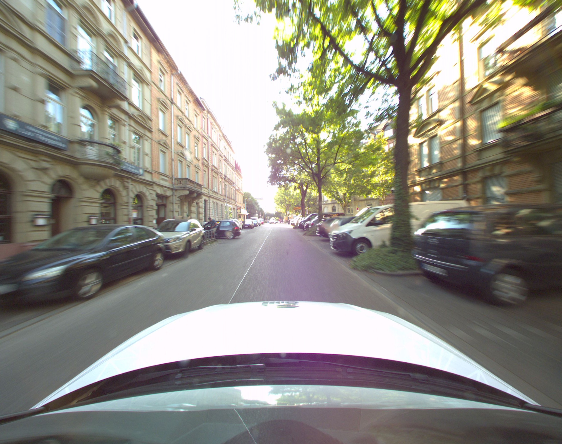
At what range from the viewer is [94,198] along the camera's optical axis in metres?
11.3

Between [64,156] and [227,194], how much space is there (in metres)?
32.3

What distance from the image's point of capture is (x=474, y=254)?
373cm

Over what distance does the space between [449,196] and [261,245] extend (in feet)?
38.8

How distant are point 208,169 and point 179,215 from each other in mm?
10657

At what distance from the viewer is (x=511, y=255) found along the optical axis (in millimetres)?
3695

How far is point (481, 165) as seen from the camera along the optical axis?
11.6m

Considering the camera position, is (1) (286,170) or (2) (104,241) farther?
(1) (286,170)

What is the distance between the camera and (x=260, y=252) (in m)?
10.2

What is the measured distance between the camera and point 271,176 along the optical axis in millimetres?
29919

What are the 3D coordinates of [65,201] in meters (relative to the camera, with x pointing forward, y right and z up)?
(10.52, -10.27, 0.98)

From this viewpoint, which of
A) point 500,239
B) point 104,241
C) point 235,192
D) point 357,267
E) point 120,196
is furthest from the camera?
point 235,192

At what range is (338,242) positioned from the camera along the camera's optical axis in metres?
8.57

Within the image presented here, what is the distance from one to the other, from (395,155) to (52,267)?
833cm

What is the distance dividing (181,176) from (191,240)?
13.9 m

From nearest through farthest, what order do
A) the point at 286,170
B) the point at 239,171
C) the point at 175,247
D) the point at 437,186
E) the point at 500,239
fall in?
1. the point at 500,239
2. the point at 175,247
3. the point at 437,186
4. the point at 286,170
5. the point at 239,171

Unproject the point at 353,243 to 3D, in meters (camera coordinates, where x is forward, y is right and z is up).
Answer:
(8.27, 2.62, -0.78)

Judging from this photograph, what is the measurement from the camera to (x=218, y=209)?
3472cm

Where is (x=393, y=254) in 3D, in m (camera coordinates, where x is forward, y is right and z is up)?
(6.32, 3.08, -0.88)

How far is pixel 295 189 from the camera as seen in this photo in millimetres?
34349

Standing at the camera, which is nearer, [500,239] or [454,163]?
[500,239]

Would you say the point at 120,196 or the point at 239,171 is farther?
the point at 239,171

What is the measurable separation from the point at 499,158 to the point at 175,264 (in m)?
14.9
